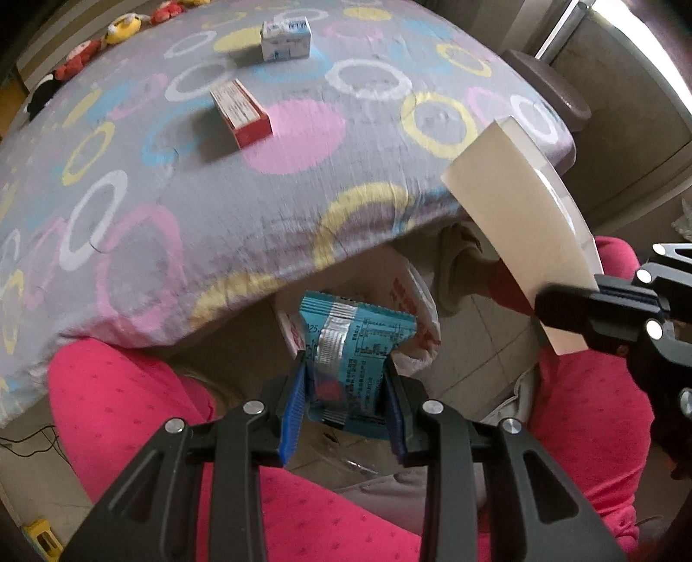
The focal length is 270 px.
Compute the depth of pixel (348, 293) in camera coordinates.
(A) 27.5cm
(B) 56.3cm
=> B
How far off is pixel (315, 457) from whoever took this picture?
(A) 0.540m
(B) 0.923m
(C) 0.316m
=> A
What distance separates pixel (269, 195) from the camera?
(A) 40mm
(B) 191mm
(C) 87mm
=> B
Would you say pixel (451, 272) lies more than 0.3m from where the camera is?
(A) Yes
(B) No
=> A
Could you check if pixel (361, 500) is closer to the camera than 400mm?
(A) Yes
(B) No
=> A
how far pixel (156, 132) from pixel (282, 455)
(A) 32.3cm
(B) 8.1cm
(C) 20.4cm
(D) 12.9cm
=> A
